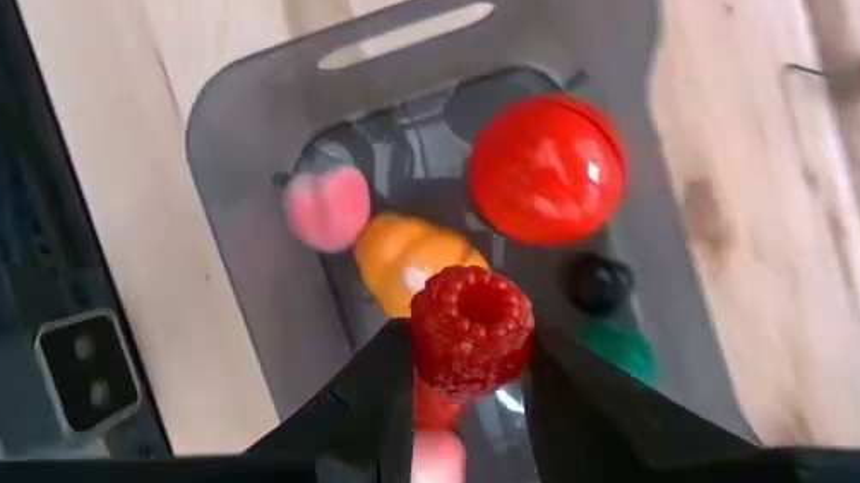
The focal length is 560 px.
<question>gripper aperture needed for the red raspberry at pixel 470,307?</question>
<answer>2.0 cm</answer>
